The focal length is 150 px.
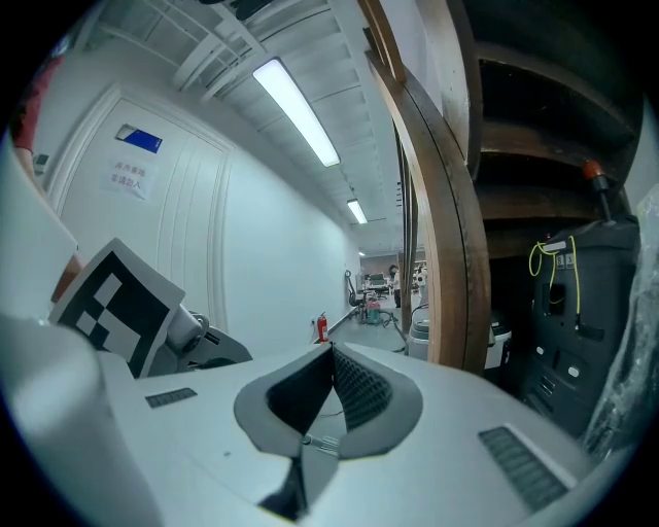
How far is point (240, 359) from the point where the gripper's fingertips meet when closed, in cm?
11.9

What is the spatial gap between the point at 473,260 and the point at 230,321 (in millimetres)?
1480

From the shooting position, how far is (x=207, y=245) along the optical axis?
95.6cm

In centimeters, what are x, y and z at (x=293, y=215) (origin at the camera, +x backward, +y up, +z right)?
(-197.6, 64.4, -50.5)

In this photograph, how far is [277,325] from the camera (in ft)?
5.04

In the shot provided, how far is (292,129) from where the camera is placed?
1506 millimetres

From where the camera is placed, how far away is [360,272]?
3919 millimetres

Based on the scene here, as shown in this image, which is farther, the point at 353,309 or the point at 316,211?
the point at 353,309

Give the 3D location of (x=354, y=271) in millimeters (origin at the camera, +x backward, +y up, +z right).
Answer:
(-3847, -175, 564)

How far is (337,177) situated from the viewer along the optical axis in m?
2.55

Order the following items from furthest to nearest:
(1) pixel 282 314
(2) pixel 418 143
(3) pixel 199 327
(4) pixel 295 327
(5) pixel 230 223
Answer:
(4) pixel 295 327 → (1) pixel 282 314 → (5) pixel 230 223 → (2) pixel 418 143 → (3) pixel 199 327

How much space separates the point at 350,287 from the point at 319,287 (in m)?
1.27

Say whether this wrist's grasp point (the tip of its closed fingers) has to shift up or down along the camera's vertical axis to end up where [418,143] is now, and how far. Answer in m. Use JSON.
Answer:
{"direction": "up", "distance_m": 0.498}

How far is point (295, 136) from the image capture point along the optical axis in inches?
63.75

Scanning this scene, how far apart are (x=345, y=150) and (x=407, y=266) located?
1.83 metres

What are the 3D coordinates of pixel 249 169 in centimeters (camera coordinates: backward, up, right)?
(-132.5, 96.3, -83.5)

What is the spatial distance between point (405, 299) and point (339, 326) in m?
1.45

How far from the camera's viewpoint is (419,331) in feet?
2.62

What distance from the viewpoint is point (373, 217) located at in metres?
4.14

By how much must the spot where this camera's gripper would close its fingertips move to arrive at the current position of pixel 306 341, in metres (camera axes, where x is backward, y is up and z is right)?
(-1.884, -1.003, -0.347)

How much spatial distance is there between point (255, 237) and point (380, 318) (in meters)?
2.98

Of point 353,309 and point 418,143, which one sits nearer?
point 418,143

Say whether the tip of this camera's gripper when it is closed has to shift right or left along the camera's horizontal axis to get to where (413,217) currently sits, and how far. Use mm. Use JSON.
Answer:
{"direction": "right", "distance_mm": 668}

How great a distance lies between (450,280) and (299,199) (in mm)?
2154

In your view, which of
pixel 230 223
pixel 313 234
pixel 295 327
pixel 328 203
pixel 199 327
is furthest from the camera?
pixel 328 203

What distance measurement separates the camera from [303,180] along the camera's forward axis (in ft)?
7.41
